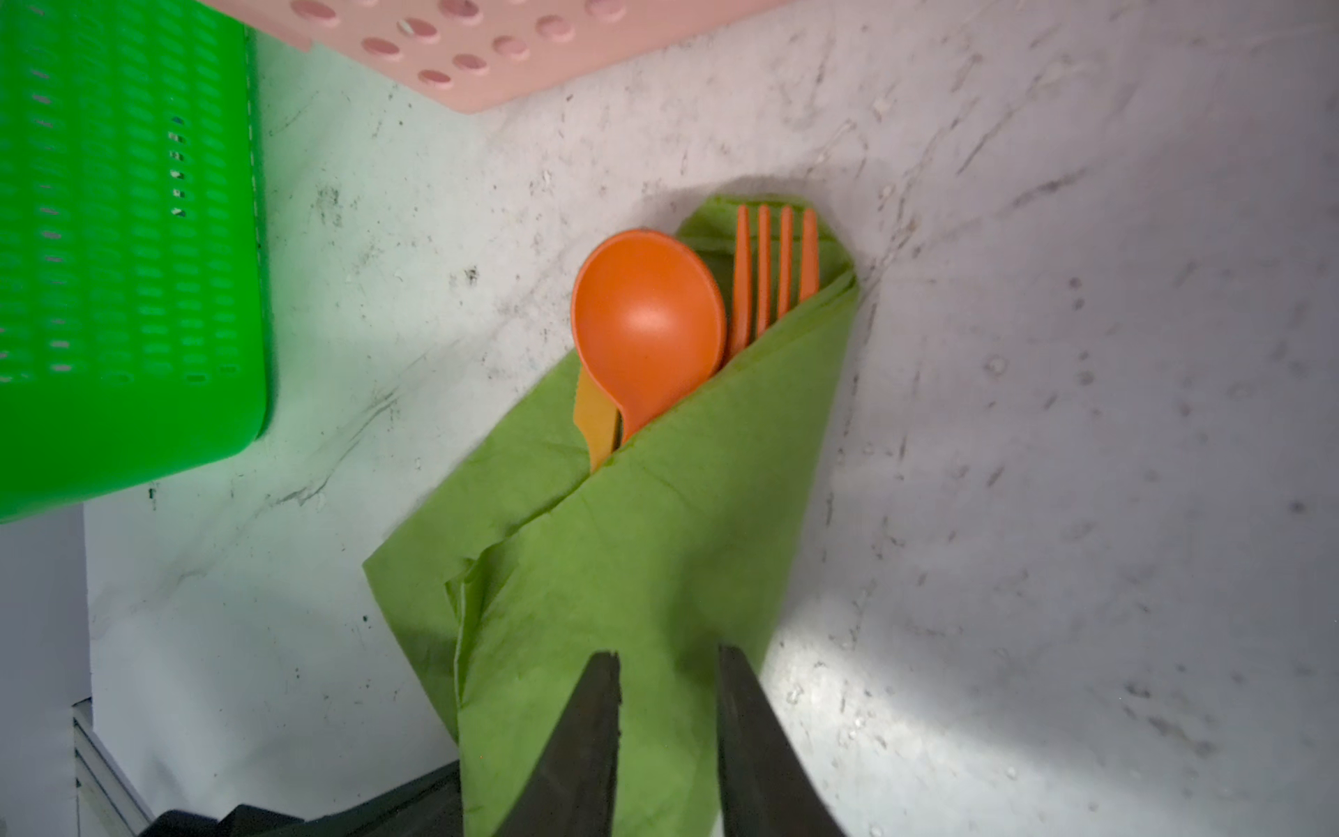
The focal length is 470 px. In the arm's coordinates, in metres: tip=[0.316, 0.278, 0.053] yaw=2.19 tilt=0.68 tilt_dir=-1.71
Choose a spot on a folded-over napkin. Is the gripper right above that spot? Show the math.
Folded-over napkin: at (546, 562)
Spot straight below the gripper: (678, 652)
Gap right in the image ~ -0.051 m
Gap up in the image ~ 0.007 m
Image right, in the arm's axes = (cos(yaw), sin(yaw)) = (cos(2.19), sin(2.19)) = (-0.580, 0.814)
Image up, in the arm's axes = (-sin(yaw), cos(yaw)) = (-0.814, -0.580)
Move = gap right * image right + gap up * image up = -0.051 * (-0.580, 0.814) + 0.007 * (-0.814, -0.580) = (0.024, -0.046) m
Target = tip + move = (0.316, 0.278) + (0.024, -0.046) = (0.340, 0.232) m
Distance to move = sqrt(0.024**2 + (-0.046)**2) = 0.052 m
Lined up (within 0.02 m)? 0.052 >= 0.02, so no
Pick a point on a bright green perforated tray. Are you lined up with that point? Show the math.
Bright green perforated tray: at (132, 306)
Spot straight below the gripper: (678, 652)
Gap right in the image ~ -0.219 m
Gap up in the image ~ 0.085 m
Image right, in the arm's axes = (cos(yaw), sin(yaw)) = (cos(2.19), sin(2.19)) = (-0.580, 0.814)
Image up, in the arm's axes = (-sin(yaw), cos(yaw)) = (-0.814, -0.580)
Move = gap right * image right + gap up * image up = -0.219 * (-0.580, 0.814) + 0.085 * (-0.814, -0.580) = (0.058, -0.228) m
Target = tip + move = (0.316, 0.278) + (0.058, -0.228) = (0.374, 0.050) m
Distance to move = sqrt(0.058**2 + (-0.228)**2) = 0.235 m
Lined up (within 0.02 m)? 0.235 >= 0.02, so no
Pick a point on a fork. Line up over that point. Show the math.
Fork: at (746, 323)
Spot straight below the gripper: (678, 652)
Gap right in the image ~ 0.010 m
Gap up in the image ~ 0.068 m
Image right, in the arm's axes = (cos(yaw), sin(yaw)) = (cos(2.19), sin(2.19)) = (-0.580, 0.814)
Image up, in the arm's axes = (-sin(yaw), cos(yaw)) = (-0.814, -0.580)
Move = gap right * image right + gap up * image up = 0.010 * (-0.580, 0.814) + 0.068 * (-0.814, -0.580) = (-0.061, -0.031) m
Target = tip + move = (0.316, 0.278) + (-0.061, -0.031) = (0.255, 0.247) m
Distance to move = sqrt((-0.061)**2 + (-0.031)**2) = 0.068 m
Lined up to begin with (within 0.02 m)? 0.068 >= 0.02, so no
